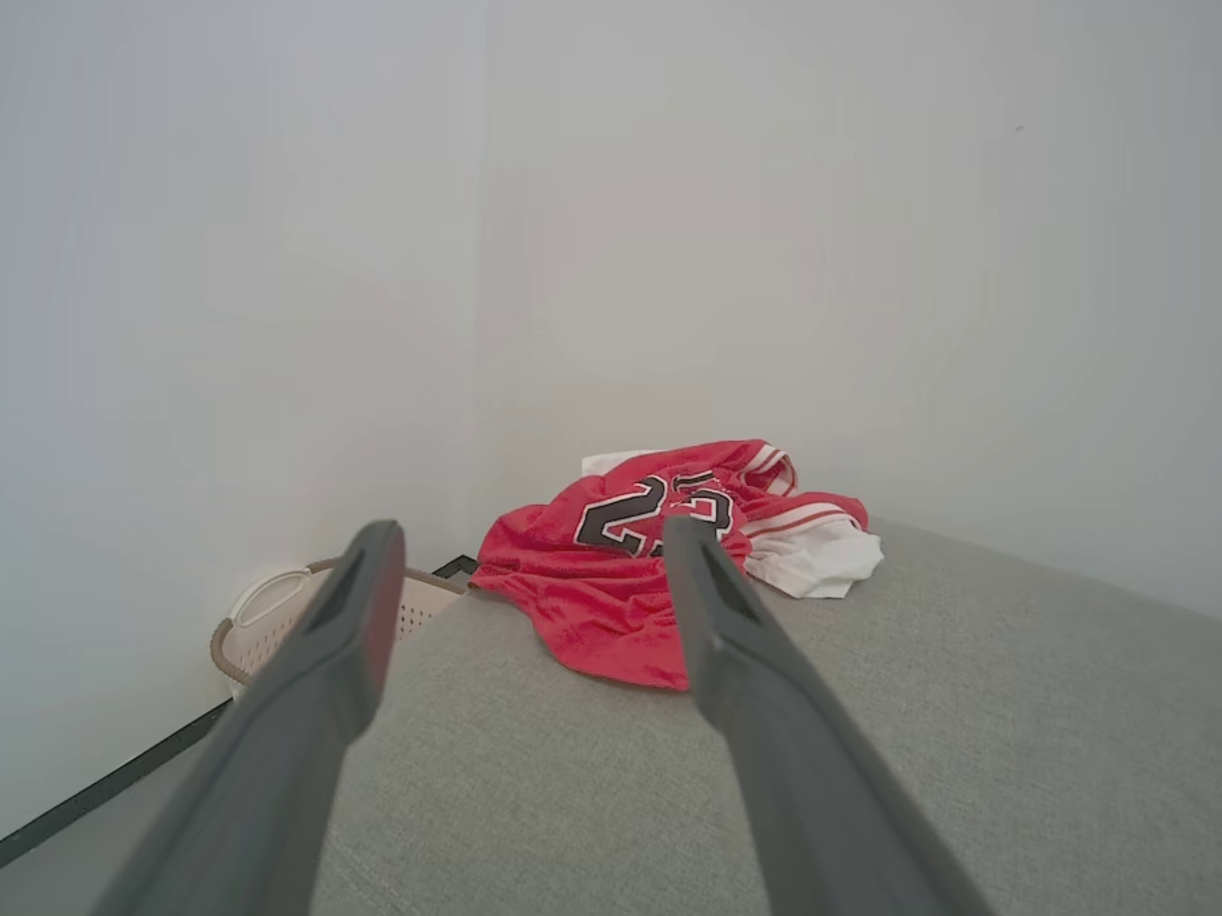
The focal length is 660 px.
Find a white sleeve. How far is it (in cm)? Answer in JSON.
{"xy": [816, 558], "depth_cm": 43.3}
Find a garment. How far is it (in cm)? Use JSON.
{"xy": [574, 562], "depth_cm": 41.9}
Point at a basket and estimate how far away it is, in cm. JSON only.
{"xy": [265, 611], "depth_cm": 72.7}
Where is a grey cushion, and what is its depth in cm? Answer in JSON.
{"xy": [1141, 755], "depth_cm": 30.2}
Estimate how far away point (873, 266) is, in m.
0.642
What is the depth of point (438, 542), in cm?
100.2
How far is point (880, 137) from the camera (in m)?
0.608
